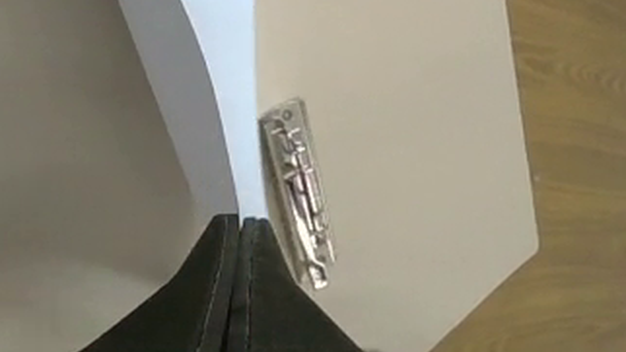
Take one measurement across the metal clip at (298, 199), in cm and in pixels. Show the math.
Real size ~ 10.3 cm
Endpoints: (280, 106), (317, 289)
Size in pixels = sqrt((317 - 280)**2 + (289 - 106)**2) = 187 px
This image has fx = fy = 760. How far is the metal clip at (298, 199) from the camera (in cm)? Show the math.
Depth = focal length * real size / size in pixels = 760 * 10.3 / 187 = 41.9 cm
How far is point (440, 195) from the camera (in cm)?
49.1
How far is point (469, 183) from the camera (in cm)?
51.1
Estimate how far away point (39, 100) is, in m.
0.308
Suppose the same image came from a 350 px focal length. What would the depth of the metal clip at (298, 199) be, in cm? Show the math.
Depth = focal length * real size / size in pixels = 350 * 10.3 / 187 = 19.3 cm
